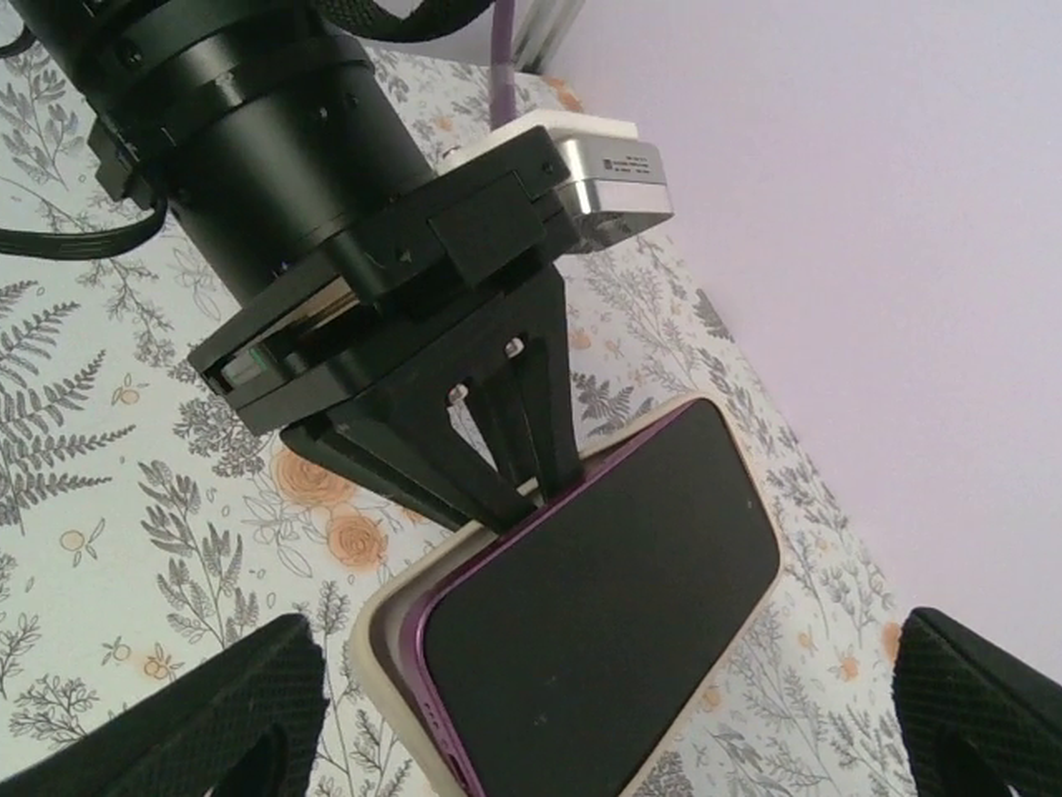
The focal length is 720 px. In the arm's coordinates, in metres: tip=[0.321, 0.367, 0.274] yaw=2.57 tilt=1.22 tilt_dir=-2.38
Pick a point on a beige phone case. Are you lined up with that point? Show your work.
Beige phone case: at (390, 704)
Where the gripper would land if lowered vertically: (415, 774)
Error right in the picture ≈ -0.008 m
Error up in the picture ≈ 0.013 m
Picture right, in the arm's axes = (cos(yaw), sin(yaw)) = (cos(2.57), sin(2.57)) = (-0.841, 0.541)
Picture up, in the arm's axes = (-sin(yaw), cos(yaw)) = (-0.541, -0.841)
Move = error right × picture right + error up × picture up = -0.008 × (-0.841, 0.541) + 0.013 × (-0.541, -0.841) = (0.000, -0.015) m
New position = tip + move = (0.321, 0.367) + (0.000, -0.015) = (0.321, 0.352) m
Distance to move = √(0.000² + (-0.015)²) = 0.015 m
Lined up (within 0.02 m)? 0.015 < 0.02, so yes
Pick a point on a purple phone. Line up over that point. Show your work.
Purple phone: at (566, 640)
Where the gripper would land if lowered vertically: (415, 774)
Error right in the picture ≈ 0.029 m
Error up in the picture ≈ 0.032 m
Picture right, in the arm's axes = (cos(yaw), sin(yaw)) = (cos(2.57), sin(2.57)) = (-0.841, 0.541)
Picture up, in the arm's axes = (-sin(yaw), cos(yaw)) = (-0.541, -0.841)
Move = error right × picture right + error up × picture up = 0.029 × (-0.841, 0.541) + 0.032 × (-0.541, -0.841) = (-0.042, -0.011) m
New position = tip + move = (0.321, 0.367) + (-0.042, -0.011) = (0.279, 0.356) m
Distance to move = √((-0.042)² + (-0.011)²) = 0.043 m
Already lined up (within 0.02 m)? 0.043 ≥ 0.02, so no
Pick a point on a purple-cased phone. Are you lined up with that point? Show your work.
Purple-cased phone: at (415, 621)
Where the gripper would land if lowered vertically: (415, 774)
Error right in the picture ≈ -0.011 m
Error up in the picture ≈ 0.024 m
Picture right, in the arm's axes = (cos(yaw), sin(yaw)) = (cos(2.57), sin(2.57)) = (-0.841, 0.541)
Picture up, in the arm's axes = (-sin(yaw), cos(yaw)) = (-0.541, -0.841)
Move = error right × picture right + error up × picture up = -0.011 × (-0.841, 0.541) + 0.024 × (-0.541, -0.841) = (-0.004, -0.026) m
New position = tip + move = (0.321, 0.367) + (-0.004, -0.026) = (0.317, 0.341) m
Distance to move = √((-0.004)² + (-0.026)²) = 0.026 m
Lined up (within 0.02 m)? 0.026 ≥ 0.02, so no
